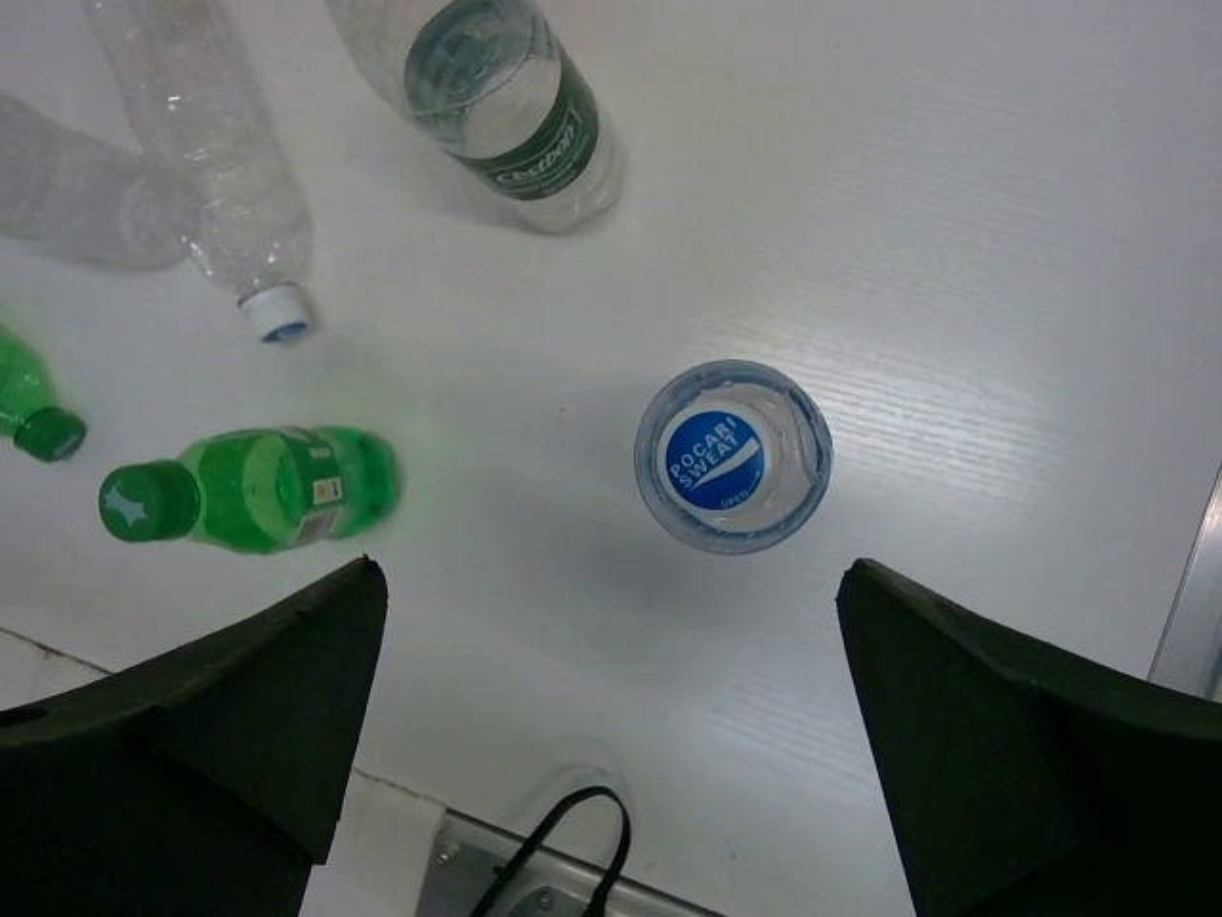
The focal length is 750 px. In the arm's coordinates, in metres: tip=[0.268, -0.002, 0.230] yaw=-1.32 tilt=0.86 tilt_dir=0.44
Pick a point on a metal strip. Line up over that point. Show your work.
Metal strip: pixel (1186, 667)
Where the gripper would land: (721, 501)
Error right in the picture: about 0.220 m
Error up in the picture: about -0.078 m
Picture right, in the arm's axes = (cos(yaw), sin(yaw)) = (cos(-1.32), sin(-1.32)) = (0.248, -0.969)
Picture up, in the arm's axes = (-sin(yaw), cos(yaw)) = (0.969, 0.248)
Move = error right * picture right + error up * picture up = 0.220 * (0.248, -0.969) + (-0.078) * (0.969, 0.248) = (-0.021, -0.233) m
Goal = tip + move = (0.268, -0.002) + (-0.021, -0.233) = (0.247, -0.235) m
Length of the move = sqrt((-0.021)^2 + (-0.233)^2) = 0.234 m
Lined up to begin with (within 0.02 m)? 0.234 >= 0.02, so no
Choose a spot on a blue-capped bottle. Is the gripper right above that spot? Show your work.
Blue-capped bottle: pixel (732, 440)
Where the gripper would land: (721, 501)
Error right in the picture: about 0.022 m
Error up in the picture: about 0.028 m
Picture right, in the arm's axes = (cos(yaw), sin(yaw)) = (cos(-1.32), sin(-1.32)) = (0.248, -0.969)
Picture up, in the arm's axes = (-sin(yaw), cos(yaw)) = (0.969, 0.248)
Move = error right * picture right + error up * picture up = 0.022 * (0.248, -0.969) + 0.028 * (0.969, 0.248) = (0.033, -0.014) m
Goal = tip + move = (0.268, -0.002) + (0.033, -0.014) = (0.301, -0.016) m
Length of the move = sqrt(0.033^2 + (-0.014)^2) = 0.036 m
Lined up (within 0.02 m)? 0.036 >= 0.02, so no
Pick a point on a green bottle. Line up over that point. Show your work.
Green bottle: pixel (252, 491)
Where the gripper would land: (721, 501)
Error right in the picture: about -0.184 m
Error up in the picture: about 0.010 m
Picture right, in the arm's axes = (cos(yaw), sin(yaw)) = (cos(-1.32), sin(-1.32)) = (0.248, -0.969)
Picture up, in the arm's axes = (-sin(yaw), cos(yaw)) = (0.969, 0.248)
Move = error right * picture right + error up * picture up = -0.184 * (0.248, -0.969) + 0.010 * (0.969, 0.248) = (-0.036, 0.181) m
Goal = tip + move = (0.268, -0.002) + (-0.036, 0.181) = (0.232, 0.179) m
Length of the move = sqrt((-0.036)^2 + 0.181^2) = 0.185 m
Lined up to begin with (within 0.02 m)? 0.185 >= 0.02, so no
